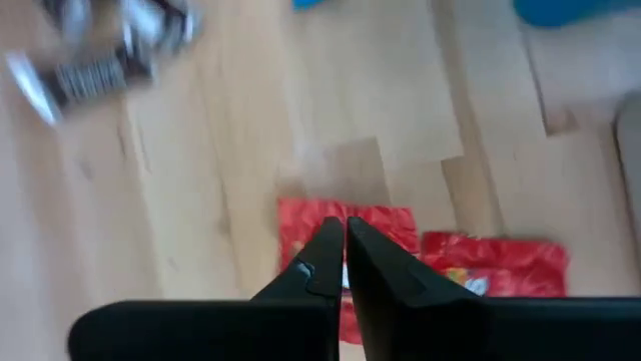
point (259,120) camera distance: 0.180 m.
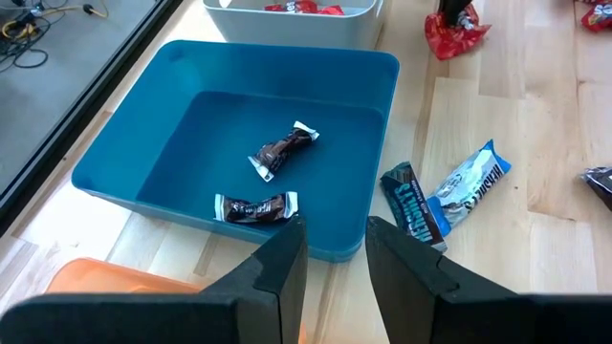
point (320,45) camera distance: 0.322 m.
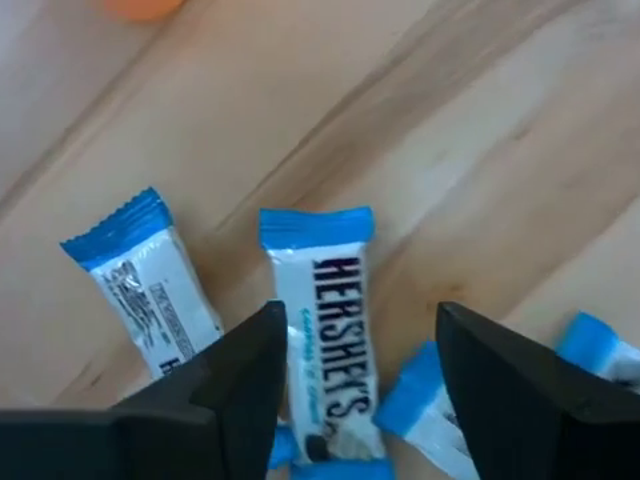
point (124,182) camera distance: 0.140 m.
